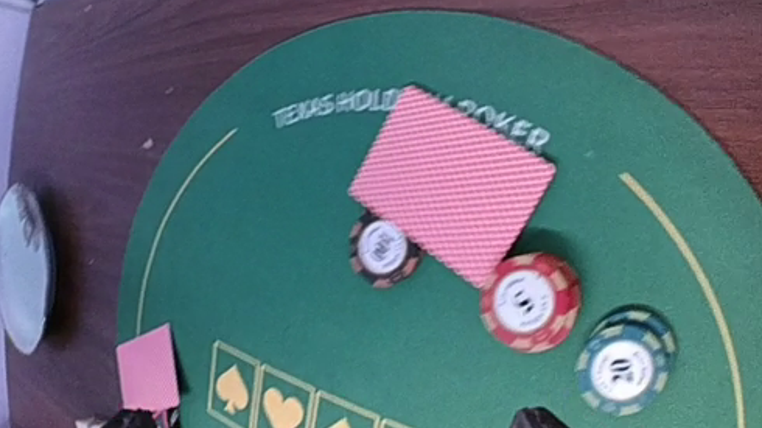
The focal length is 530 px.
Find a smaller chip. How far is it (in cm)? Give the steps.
Pixel: (384, 256)
Opposite edges: (351, 228), (409, 276)
Size in pixels = √((409 − 351)² + (276 − 228)²) = 75 px
True size ≈ 4.0 cm
Distance from the camera = focal length × true size ÷ size in pixels = 530 × 4.0 ÷ 75 = 28.3 cm
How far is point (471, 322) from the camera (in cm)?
23.6
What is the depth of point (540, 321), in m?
0.204
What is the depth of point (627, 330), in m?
0.185
